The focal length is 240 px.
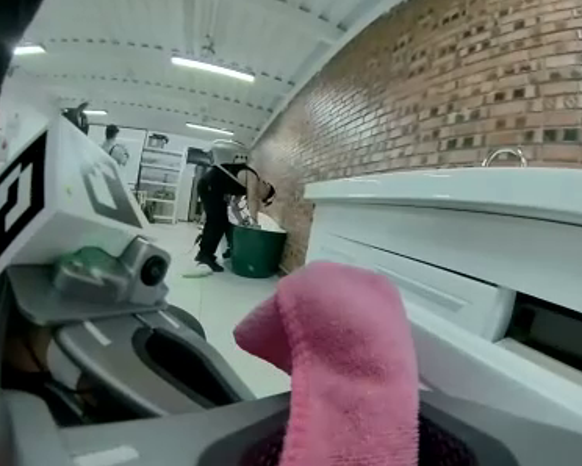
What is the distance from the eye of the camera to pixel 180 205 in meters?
5.685

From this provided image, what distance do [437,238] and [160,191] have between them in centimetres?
640.5

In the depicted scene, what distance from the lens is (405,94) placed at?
113.7cm

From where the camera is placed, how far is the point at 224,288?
2115mm

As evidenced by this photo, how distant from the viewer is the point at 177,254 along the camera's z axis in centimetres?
305.6

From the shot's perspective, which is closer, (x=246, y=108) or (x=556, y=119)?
(x=556, y=119)

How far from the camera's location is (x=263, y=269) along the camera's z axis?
2571mm

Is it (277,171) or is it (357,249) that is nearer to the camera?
(357,249)

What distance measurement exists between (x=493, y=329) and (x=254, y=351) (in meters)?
0.299

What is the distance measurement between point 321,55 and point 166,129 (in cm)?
448.6

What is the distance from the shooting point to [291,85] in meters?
3.991

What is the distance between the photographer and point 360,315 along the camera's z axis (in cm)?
8.2

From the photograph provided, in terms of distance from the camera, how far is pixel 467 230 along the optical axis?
0.276 meters

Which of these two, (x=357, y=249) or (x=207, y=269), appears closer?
(x=357, y=249)

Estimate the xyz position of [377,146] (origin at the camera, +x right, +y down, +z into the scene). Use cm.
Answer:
(48.4, -52.8, 131.2)

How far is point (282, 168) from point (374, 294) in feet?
11.187

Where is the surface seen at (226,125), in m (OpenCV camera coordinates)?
(-1.709, -2.695, 6.069)

